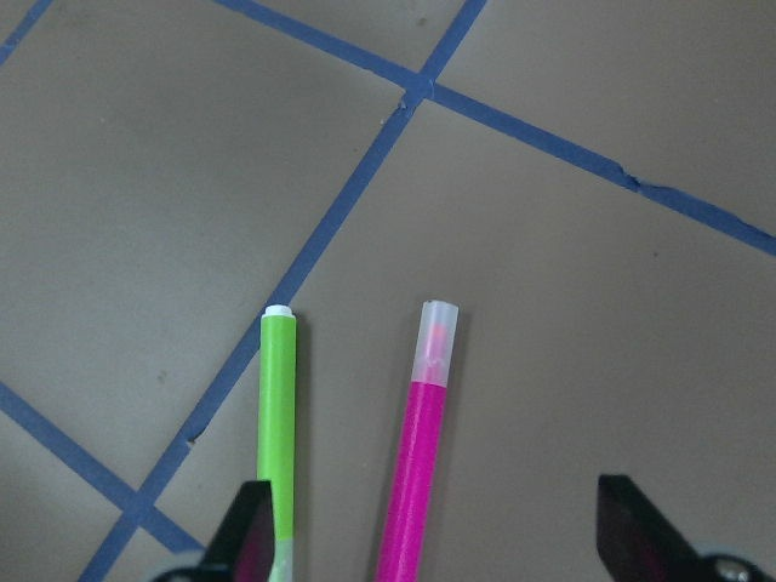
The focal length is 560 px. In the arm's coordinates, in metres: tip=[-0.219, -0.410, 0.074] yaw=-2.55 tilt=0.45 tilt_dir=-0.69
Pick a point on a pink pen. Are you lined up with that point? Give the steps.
Pink pen: at (416, 460)
Spot straight below the gripper: (447, 488)
Gap right in the picture ≈ -0.012 m
Gap up in the picture ≈ 0.011 m
Picture right, in the arm's axes = (cos(yaw), sin(yaw)) = (cos(-2.55), sin(-2.55)) = (-0.830, -0.558)
Picture up, in the arm's axes = (-sin(yaw), cos(yaw)) = (0.558, -0.830)
Move = gap right × picture right + gap up × picture up = -0.012 × (-0.830, -0.558) + 0.011 × (0.558, -0.830) = (0.016, -0.002) m
Goal = tip + move = (-0.219, -0.410) + (0.016, -0.002) = (-0.203, -0.412) m
Length of the move = √(0.016² + (-0.002)²) = 0.016 m
Lined up (within 0.02 m)? 0.016 < 0.02, so yes
